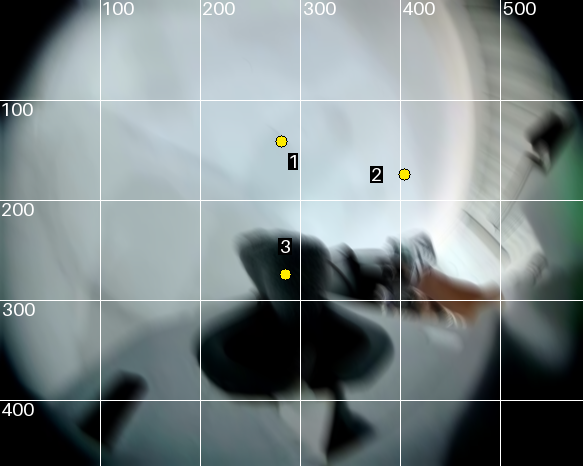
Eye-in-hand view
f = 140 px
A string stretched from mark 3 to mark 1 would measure 35.0 centimetres.
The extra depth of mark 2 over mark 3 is 41.9 centimetres.
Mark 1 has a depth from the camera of 31.5 centimetres.
